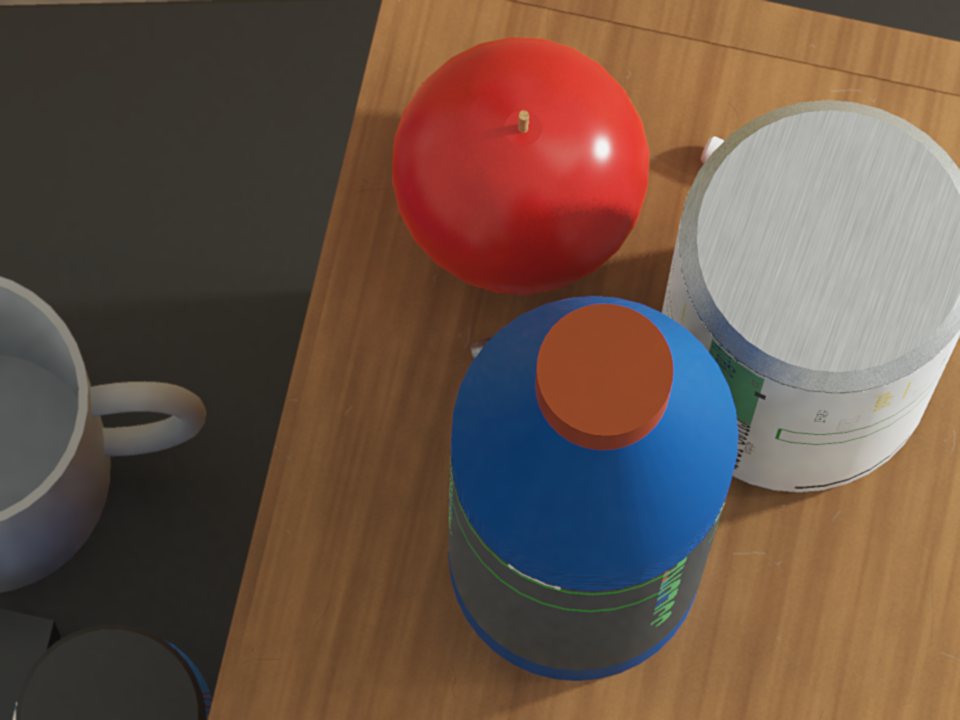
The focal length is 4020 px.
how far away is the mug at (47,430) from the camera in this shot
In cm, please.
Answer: Looks like 142 cm.
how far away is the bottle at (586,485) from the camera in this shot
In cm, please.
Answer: Looks like 90 cm.
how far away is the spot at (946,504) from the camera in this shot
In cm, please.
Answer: Looks like 106 cm.
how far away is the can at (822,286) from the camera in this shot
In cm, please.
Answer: Looks like 97 cm.
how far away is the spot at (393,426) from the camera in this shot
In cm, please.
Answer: Looks like 107 cm.
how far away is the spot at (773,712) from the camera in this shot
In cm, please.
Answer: Looks like 105 cm.
